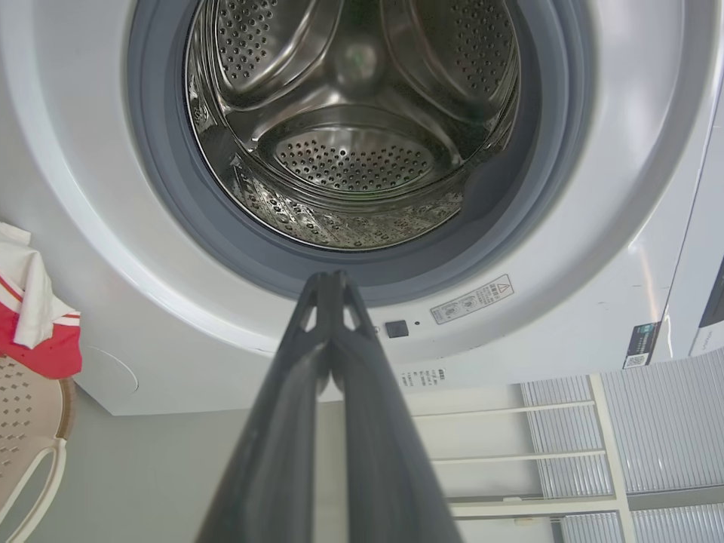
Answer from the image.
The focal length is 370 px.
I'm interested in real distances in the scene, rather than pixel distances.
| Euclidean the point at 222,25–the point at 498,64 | 44 cm |
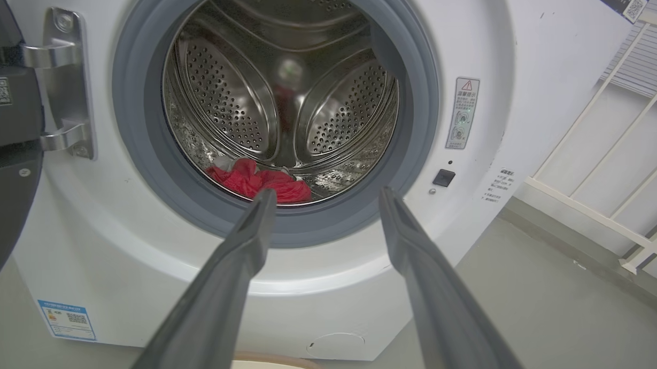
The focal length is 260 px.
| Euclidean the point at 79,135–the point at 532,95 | 47 cm |
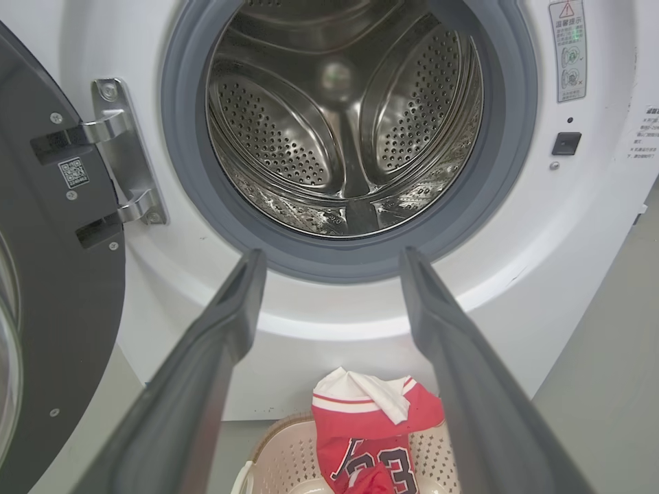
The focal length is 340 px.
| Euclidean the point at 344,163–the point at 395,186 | 13 cm |
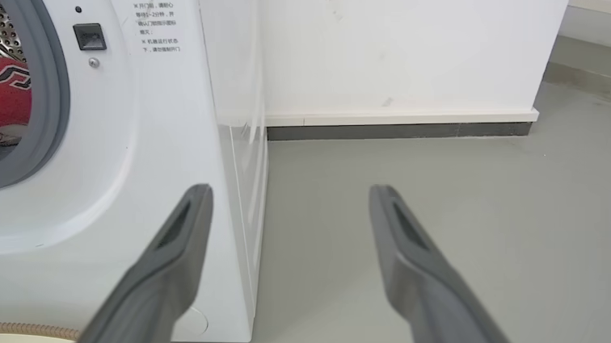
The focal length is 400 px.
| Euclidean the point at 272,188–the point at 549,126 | 77 cm |
